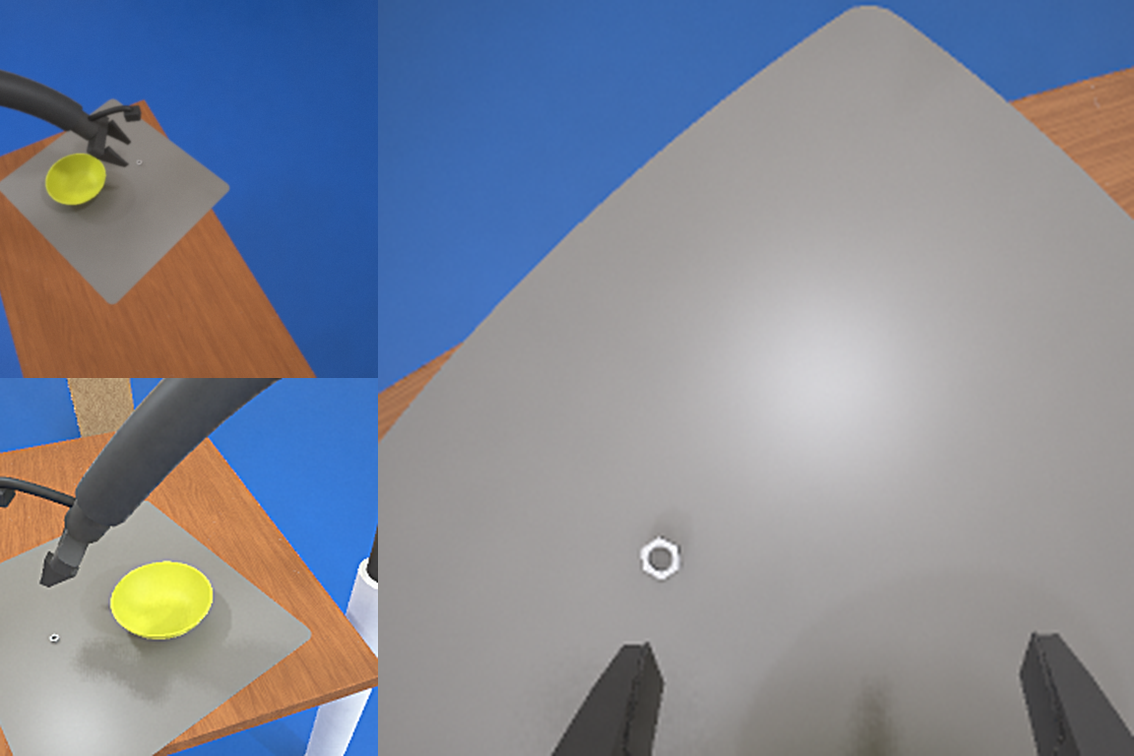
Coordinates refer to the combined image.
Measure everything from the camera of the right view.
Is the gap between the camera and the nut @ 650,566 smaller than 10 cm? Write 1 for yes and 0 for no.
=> 0
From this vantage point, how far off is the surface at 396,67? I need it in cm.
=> 117.7 cm
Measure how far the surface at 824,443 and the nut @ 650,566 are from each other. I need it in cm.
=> 7.6 cm
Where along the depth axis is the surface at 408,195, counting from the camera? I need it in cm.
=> 111.4 cm
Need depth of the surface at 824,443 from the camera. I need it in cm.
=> 23.4 cm
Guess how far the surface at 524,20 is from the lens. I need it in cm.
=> 119.0 cm
